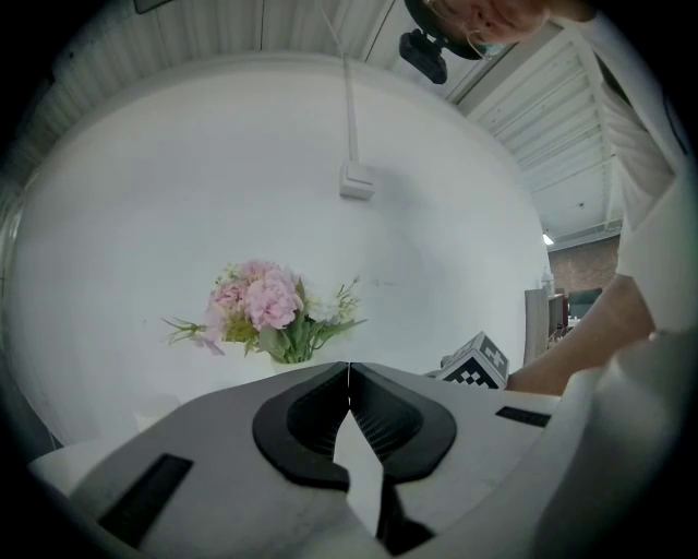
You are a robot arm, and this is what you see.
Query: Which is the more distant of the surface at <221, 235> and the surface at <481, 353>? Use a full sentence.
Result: Of the two, the surface at <221, 235> and the surface at <481, 353>, the farther is the surface at <221, 235>.
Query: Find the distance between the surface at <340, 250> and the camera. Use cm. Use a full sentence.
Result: The distance between the lens and the surface at <340, 250> is 38.2 centimeters.
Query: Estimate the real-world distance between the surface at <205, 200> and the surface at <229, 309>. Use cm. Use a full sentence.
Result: Measured point to point, the surface at <205, 200> and the surface at <229, 309> are 39.0 centimeters apart.
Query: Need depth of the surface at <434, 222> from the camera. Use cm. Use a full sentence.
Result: Measured from the camera, the surface at <434, 222> is 48.6 centimeters away.
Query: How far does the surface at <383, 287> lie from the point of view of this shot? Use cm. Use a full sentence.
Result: The estimated depth of the surface at <383, 287> from the camera is 40.1 centimeters.
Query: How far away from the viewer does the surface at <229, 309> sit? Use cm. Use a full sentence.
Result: The surface at <229, 309> sits 10.8 centimeters from the camera.
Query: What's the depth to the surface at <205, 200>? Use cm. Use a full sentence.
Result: Looking through the camera, the surface at <205, 200> is about 30.2 centimeters away.
